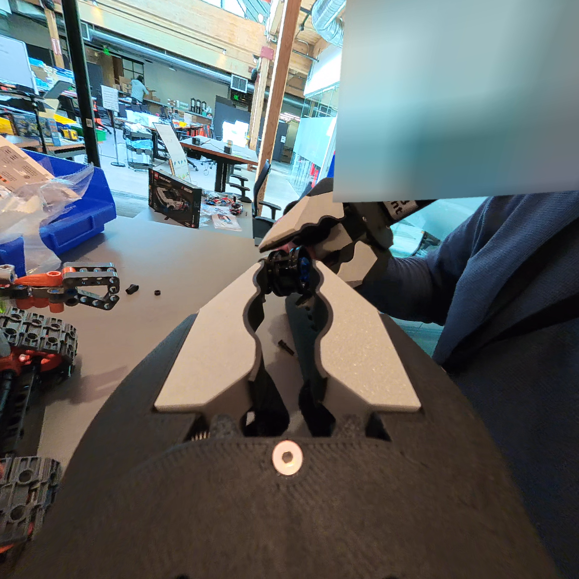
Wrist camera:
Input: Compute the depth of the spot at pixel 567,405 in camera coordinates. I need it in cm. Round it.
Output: Depth: 15 cm.
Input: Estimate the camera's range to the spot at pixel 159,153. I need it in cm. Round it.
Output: 488 cm or so.
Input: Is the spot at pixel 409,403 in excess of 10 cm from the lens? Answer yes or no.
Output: No
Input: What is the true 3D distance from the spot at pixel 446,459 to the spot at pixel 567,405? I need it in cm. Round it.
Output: About 18 cm apart.
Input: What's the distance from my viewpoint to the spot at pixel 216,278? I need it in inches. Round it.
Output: It's roughly 16 in from the lens.
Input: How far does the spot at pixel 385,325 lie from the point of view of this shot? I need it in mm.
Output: It's roughly 88 mm from the lens.
